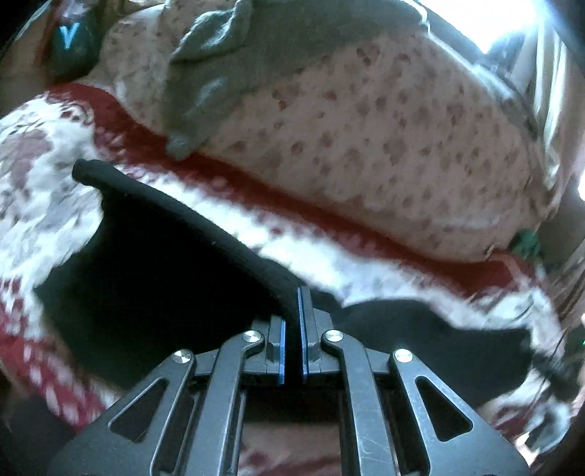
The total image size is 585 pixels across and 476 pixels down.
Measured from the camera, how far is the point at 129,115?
1.165 ft

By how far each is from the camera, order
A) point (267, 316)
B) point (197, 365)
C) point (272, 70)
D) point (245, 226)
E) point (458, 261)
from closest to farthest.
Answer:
point (197, 365) < point (267, 316) < point (245, 226) < point (272, 70) < point (458, 261)

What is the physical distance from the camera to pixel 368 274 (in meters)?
0.331

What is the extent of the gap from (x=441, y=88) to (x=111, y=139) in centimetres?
75.0

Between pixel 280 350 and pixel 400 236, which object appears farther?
pixel 400 236

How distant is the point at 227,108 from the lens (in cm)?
37.8

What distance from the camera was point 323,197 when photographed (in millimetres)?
441

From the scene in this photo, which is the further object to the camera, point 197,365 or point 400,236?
point 400,236

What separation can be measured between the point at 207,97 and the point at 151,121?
162 millimetres

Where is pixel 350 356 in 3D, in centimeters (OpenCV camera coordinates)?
(2.1, 3.9, 6.6)

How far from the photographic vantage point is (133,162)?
13.61 inches

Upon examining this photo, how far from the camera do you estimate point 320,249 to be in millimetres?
337

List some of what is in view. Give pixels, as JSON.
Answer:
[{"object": "black pants", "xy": [154, 278]}]

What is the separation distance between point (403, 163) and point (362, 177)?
0.112m

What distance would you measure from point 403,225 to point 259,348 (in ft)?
1.538

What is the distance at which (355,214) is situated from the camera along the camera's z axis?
449 mm

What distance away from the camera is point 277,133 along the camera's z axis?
40.6 centimetres

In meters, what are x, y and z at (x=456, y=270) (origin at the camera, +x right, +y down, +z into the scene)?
(0.438, 0.079, 0.468)
